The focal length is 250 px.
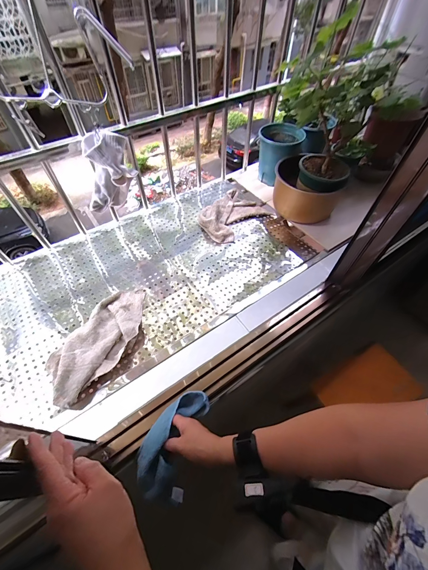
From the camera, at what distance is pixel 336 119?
907 mm

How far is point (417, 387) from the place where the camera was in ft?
2.75

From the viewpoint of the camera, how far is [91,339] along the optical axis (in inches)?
22.95

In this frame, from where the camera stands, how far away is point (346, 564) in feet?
1.01

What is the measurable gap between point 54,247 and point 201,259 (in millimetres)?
460

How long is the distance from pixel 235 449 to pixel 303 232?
27.37 inches

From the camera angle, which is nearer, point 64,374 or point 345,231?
point 64,374

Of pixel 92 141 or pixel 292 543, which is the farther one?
pixel 292 543

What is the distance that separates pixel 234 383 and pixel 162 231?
0.54m

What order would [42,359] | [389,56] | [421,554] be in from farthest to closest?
[389,56], [42,359], [421,554]

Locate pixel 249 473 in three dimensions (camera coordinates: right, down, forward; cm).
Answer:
(5.0, 26.8, 35.7)

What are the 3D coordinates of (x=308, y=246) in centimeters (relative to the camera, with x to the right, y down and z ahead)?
(30.4, -12.5, 80.9)

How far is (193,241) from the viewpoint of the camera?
0.83 m

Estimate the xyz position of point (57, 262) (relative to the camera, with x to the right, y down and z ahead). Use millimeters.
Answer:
(-474, -68, 759)

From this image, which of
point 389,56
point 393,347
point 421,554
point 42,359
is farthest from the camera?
point 393,347

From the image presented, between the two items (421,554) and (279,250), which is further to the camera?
(279,250)

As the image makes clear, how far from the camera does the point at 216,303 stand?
0.69m

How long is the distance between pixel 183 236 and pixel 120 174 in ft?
0.99

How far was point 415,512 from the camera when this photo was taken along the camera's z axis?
20.7 cm

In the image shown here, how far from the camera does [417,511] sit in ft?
0.68

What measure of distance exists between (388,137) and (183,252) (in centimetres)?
86.9

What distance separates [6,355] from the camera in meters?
0.60

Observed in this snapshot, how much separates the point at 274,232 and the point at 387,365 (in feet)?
1.98
